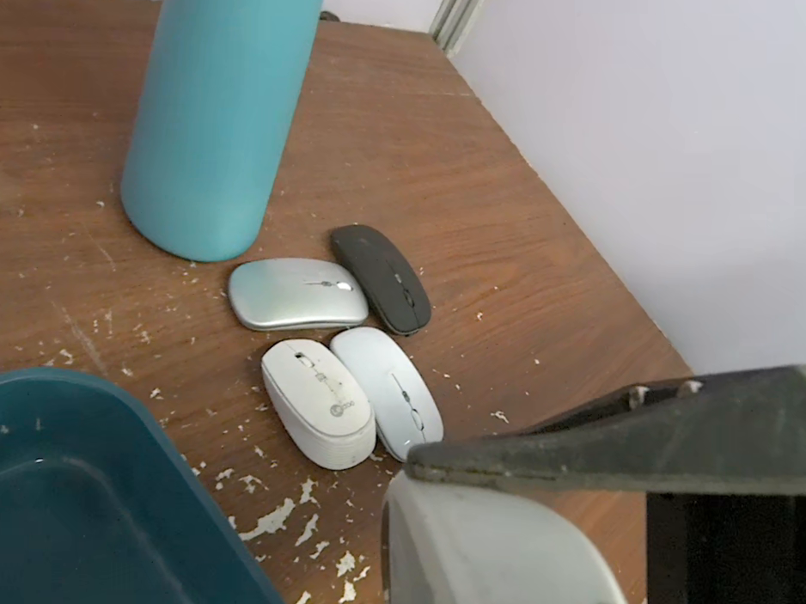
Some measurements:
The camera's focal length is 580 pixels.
Prompt: The black mouse at (381, 277) stays put; if you carried the vase there, would you move it right or left across the image?
Response: right

Prompt: The vase is fixed. To meet it, should the black mouse at (381, 277) go farther from the camera or closer to the camera? Reply with one of those two words.
Response: closer

Prompt: Where the silver mouse at (299, 294) currently is, that's where the black mouse at (381, 277) should go; what's the move in the camera's left/right, up/down and forward/back directions? (in millimeters)
Response: 57 millimeters left, 21 millimeters down, 53 millimeters back

Prompt: The silver mouse at (299, 294) won't move. To reach it, does the vase go up or down in the image?
Response: down

Prompt: Would a 30 millimeters gap between the fingers be wide enough for the silver mouse at (299, 294)? (yes/no)
Response: no

